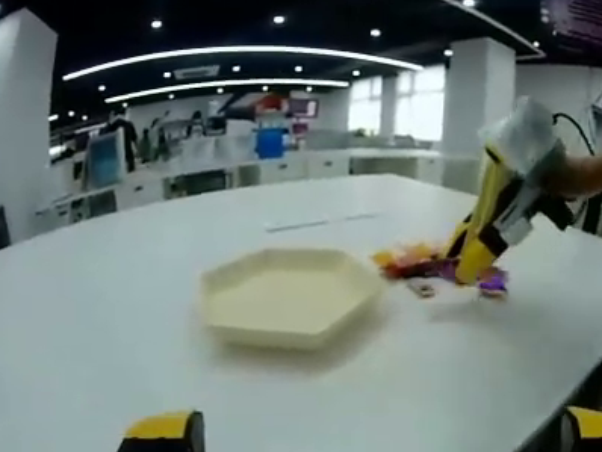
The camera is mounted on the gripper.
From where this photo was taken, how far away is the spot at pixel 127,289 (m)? 0.438 meters
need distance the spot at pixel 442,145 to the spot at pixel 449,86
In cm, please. 92.5 centimeters
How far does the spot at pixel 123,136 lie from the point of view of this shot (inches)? 80.9 inches
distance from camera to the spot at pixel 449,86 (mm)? 3996 millimeters
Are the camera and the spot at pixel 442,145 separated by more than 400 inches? no
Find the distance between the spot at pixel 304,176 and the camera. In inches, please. 103.5 inches
